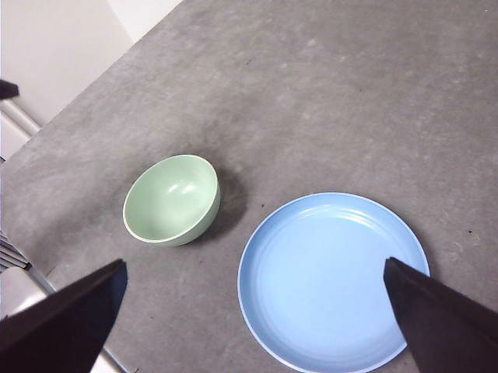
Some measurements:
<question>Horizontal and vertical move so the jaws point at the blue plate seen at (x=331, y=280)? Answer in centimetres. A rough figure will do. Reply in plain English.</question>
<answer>8 centimeters right and 17 centimeters down, then it's aligned.</answer>
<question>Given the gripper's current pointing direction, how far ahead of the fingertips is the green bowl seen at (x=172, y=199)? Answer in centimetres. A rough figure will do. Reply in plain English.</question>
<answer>Looks like 37 centimeters.</answer>
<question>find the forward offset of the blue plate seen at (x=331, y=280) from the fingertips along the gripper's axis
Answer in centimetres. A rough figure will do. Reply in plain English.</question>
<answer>22 centimeters or so.</answer>
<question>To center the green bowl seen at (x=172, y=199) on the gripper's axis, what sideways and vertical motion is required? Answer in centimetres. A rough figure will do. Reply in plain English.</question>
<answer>The alignment correction needed for the green bowl seen at (x=172, y=199) in the gripper frame is 12 centimeters left and 14 centimeters down.</answer>
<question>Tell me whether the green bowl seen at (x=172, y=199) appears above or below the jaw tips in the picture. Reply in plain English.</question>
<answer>The green bowl seen at (x=172, y=199) appears above the jaw tips in the picture.</answer>
